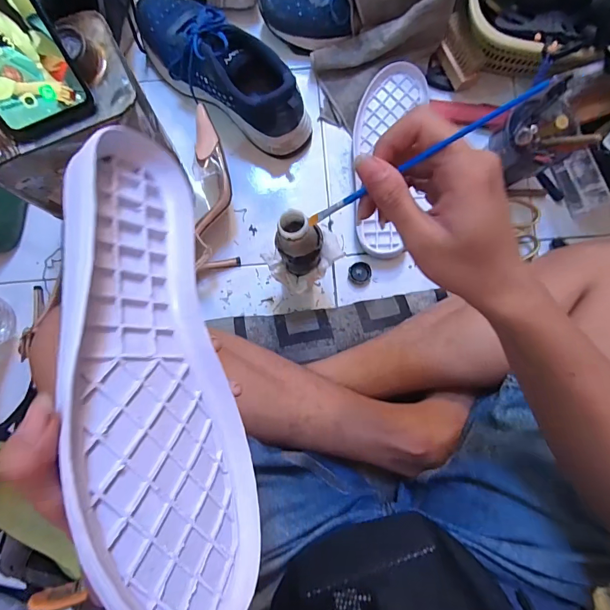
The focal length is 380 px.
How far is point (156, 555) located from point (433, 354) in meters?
0.353

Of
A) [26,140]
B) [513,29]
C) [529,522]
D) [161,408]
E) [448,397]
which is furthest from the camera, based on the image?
[513,29]

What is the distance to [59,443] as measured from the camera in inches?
5.93

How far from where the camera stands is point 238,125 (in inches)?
21.87

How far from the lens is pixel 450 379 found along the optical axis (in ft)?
1.444

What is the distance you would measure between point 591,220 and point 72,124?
67.6cm

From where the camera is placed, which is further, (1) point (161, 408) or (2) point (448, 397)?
(2) point (448, 397)

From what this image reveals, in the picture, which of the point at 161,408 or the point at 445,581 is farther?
the point at 445,581

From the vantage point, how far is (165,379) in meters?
0.210

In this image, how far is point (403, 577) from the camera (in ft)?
1.005

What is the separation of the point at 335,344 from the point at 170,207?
1.022ft

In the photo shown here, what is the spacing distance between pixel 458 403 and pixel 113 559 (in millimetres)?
395

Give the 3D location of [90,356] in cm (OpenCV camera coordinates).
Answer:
(-10.8, 2.6, 18.0)

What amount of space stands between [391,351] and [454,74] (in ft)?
1.385

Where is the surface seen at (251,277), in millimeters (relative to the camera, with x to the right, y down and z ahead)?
(-82, -40, 547)

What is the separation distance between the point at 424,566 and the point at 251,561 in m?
0.185

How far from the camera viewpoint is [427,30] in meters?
0.528

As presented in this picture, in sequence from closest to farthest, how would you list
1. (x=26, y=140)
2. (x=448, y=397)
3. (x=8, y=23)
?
(x=8, y=23)
(x=26, y=140)
(x=448, y=397)

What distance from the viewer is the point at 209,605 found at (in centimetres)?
18.7

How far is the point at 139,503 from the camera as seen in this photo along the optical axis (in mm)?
176

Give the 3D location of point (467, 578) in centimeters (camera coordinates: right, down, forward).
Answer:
(13.8, 23.6, 33.9)

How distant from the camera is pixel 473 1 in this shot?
0.500 metres

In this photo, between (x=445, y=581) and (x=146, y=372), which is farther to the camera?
(x=445, y=581)
